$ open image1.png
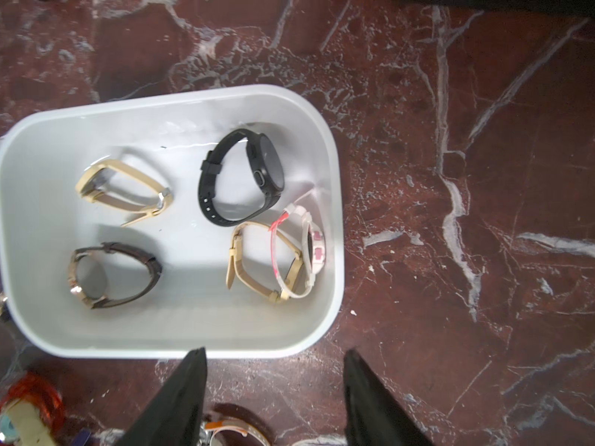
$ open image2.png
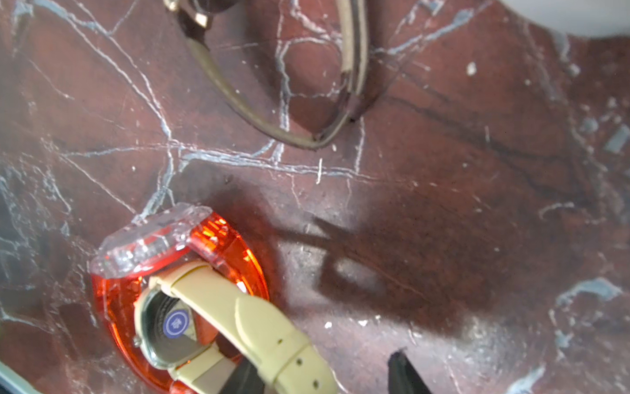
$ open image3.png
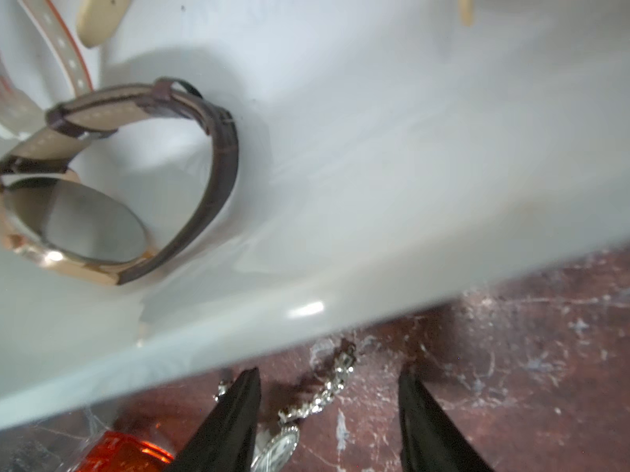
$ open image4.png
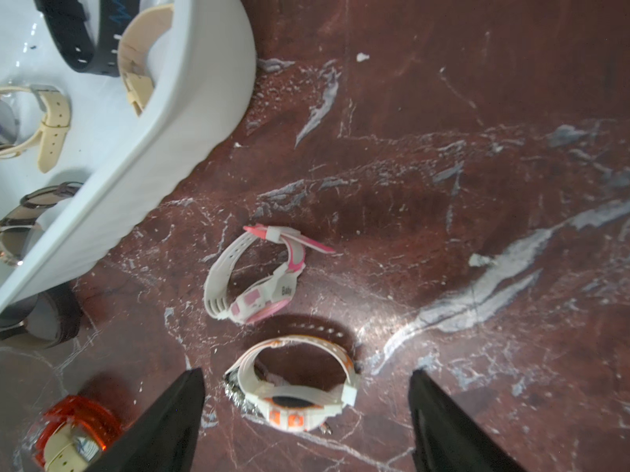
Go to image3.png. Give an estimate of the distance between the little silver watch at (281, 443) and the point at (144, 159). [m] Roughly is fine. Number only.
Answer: 0.13
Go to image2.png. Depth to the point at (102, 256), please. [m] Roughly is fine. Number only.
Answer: 0.11
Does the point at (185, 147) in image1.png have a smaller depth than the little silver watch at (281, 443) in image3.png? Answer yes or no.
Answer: no
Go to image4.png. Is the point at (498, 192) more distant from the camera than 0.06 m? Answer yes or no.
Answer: yes
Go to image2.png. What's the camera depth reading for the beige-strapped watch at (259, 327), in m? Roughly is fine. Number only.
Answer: 0.09
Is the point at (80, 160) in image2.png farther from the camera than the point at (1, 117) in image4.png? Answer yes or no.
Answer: no
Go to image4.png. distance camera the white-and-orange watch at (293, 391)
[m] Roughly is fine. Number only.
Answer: 0.15
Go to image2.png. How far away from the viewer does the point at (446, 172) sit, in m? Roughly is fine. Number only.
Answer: 0.10
